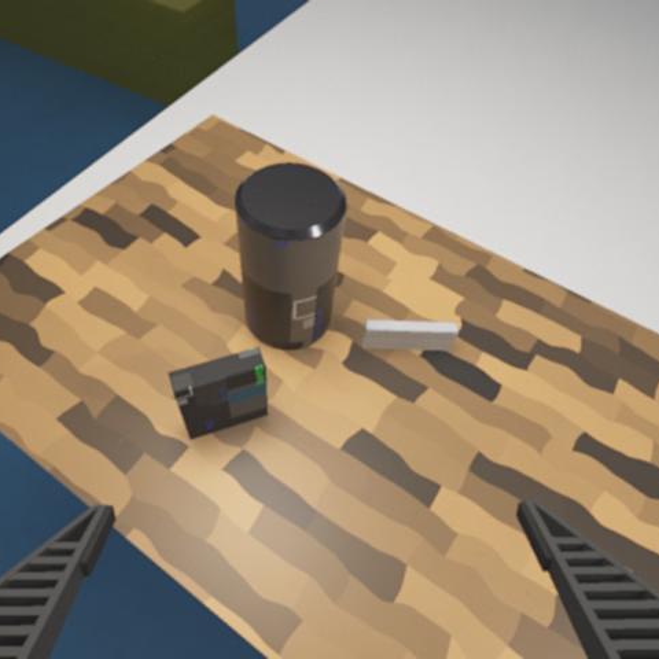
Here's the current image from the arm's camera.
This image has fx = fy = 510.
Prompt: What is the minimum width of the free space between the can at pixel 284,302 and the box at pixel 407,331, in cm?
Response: About 2.6 cm.

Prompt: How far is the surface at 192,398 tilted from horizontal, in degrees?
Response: About 90°.

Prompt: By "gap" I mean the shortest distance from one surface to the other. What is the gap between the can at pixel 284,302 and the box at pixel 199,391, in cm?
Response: About 3.9 cm.

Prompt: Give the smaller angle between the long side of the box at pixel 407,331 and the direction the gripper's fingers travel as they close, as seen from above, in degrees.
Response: About 0°.

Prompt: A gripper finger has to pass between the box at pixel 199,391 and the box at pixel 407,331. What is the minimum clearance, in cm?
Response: About 8.4 cm.

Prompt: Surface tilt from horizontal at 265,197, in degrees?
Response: About 0°.

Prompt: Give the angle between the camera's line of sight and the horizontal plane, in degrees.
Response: About 55°.

